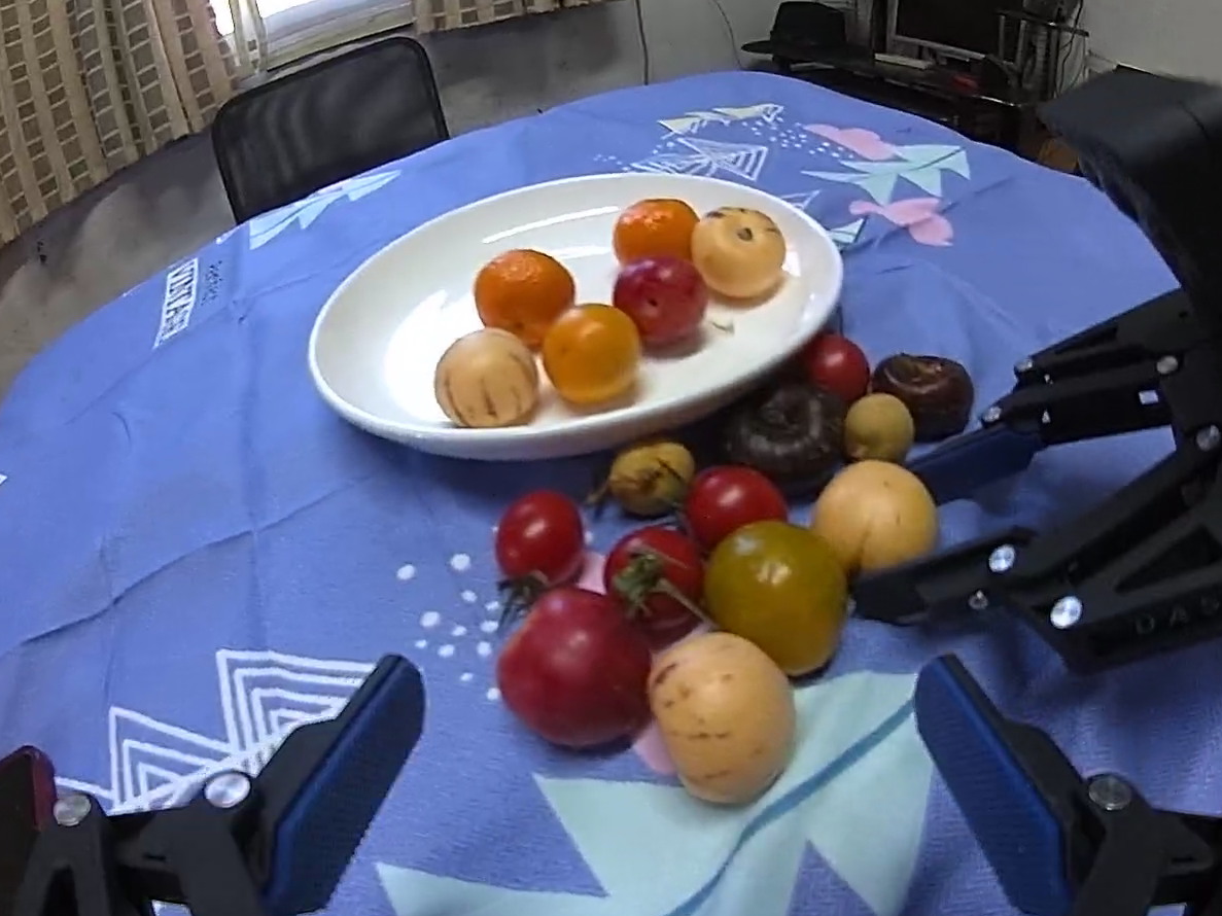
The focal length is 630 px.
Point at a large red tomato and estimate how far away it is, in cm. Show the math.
Position in the image: (575, 667)
Opposite edges: (496, 665), (650, 670)
Span in pixels = sqrt((650 - 496)**2 + (670 - 665)**2) = 154 px
Physical span ~ 3.9 cm
Distance from the camera = focal length * physical span / span in pixels = 630 * 3.9 / 154 = 16.0 cm
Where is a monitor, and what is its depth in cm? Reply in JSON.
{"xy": [962, 3], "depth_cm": 121.0}
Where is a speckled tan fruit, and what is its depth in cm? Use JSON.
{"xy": [722, 718], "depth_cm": 13.0}
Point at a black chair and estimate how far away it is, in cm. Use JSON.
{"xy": [328, 116], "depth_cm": 86.9}
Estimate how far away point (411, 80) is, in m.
0.915
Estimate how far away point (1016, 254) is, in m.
0.331
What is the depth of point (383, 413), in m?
0.246
